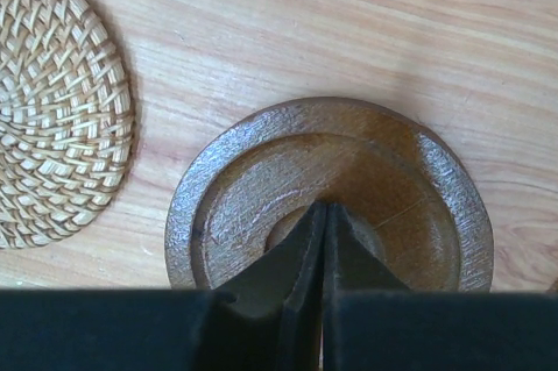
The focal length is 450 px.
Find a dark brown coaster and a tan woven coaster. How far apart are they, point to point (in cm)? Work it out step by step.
Dark brown coaster: at (351, 152), depth ~ 14.2 cm
Tan woven coaster: at (55, 115), depth ~ 14.9 cm
Gap across the image ~ 9.9 cm
Depth gap = 14.9 - 14.2 = 0.7 cm
Total distance = sqrt(gap across the image**2 + depth gap**2) = sqrt(9.9**2 + 0.7**2) = 9.9 cm
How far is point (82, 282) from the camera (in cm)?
17.1
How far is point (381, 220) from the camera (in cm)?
14.7
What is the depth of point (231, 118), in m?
0.150
